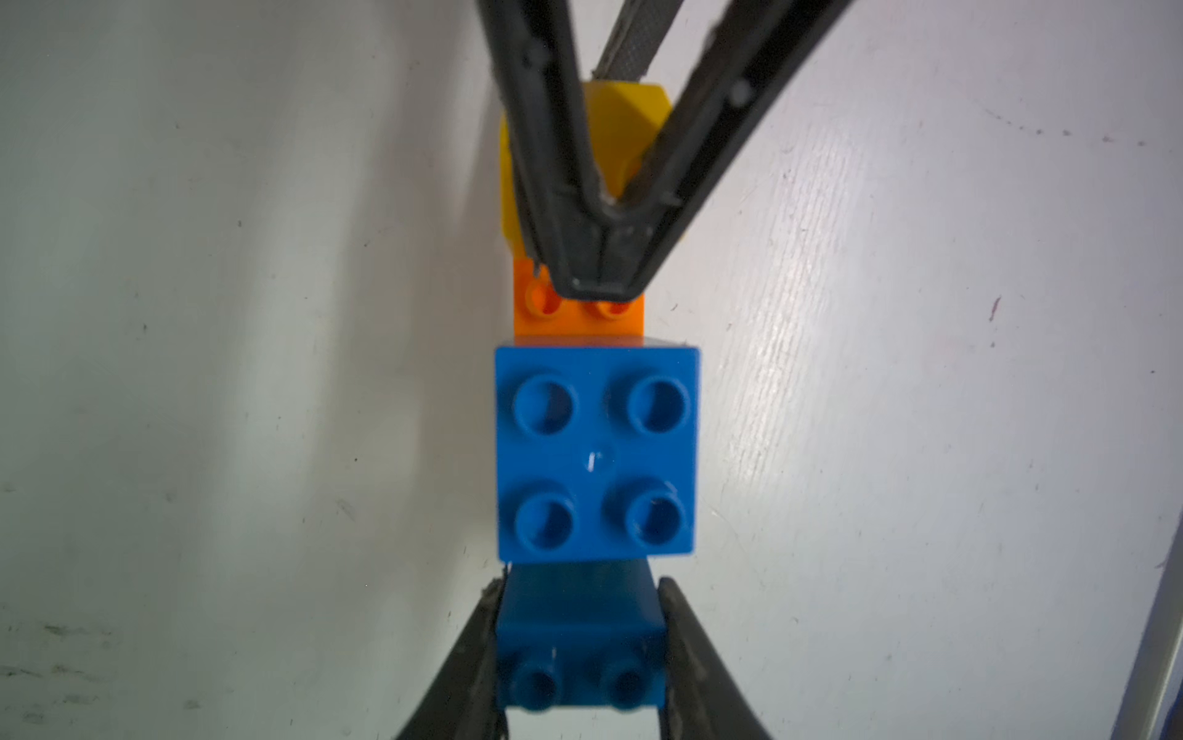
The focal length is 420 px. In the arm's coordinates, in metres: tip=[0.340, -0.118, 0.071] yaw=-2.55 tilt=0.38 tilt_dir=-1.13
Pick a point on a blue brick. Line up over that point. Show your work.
Blue brick: pixel (578, 646)
Going straight down, the gripper lands at: (584, 599)
Error right in the picture ≈ -0.003 m
Error up in the picture ≈ 0.007 m, after correcting for the viewing angle (in raw pixels, the point is below the landing spot)
Picture right, in the arm's axes = (cos(yaw), sin(yaw)) = (cos(-2.55), sin(-2.55)) = (-0.830, -0.558)
Picture up, in the arm's axes = (-sin(yaw), cos(yaw)) = (0.558, -0.830)
Move = error right × picture right + error up × picture up = -0.003 × (-0.830, -0.558) + 0.007 × (0.558, -0.830) = (0.006, -0.004) m
Target = tip + move = (0.340, -0.118) + (0.006, -0.004) = (0.346, -0.122) m
Length of the move = √(0.006² + (-0.004)²) = 0.007 m
Lined up before moving (within 0.02 m)? 0.007 < 0.02, so yes
